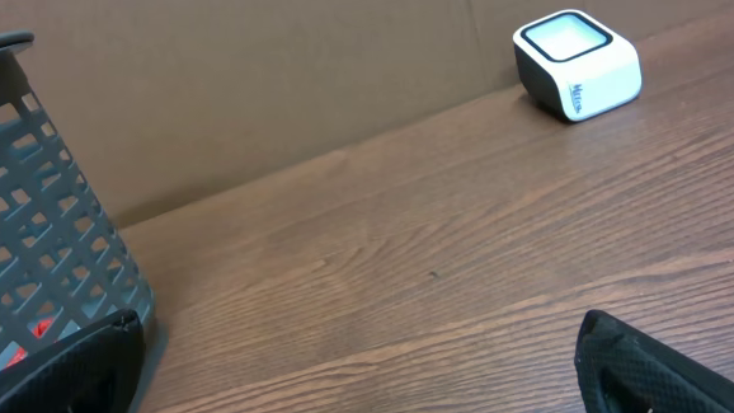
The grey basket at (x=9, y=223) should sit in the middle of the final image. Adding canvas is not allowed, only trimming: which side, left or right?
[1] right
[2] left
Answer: [1] right
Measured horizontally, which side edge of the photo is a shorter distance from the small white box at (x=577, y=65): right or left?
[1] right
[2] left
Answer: [1] right
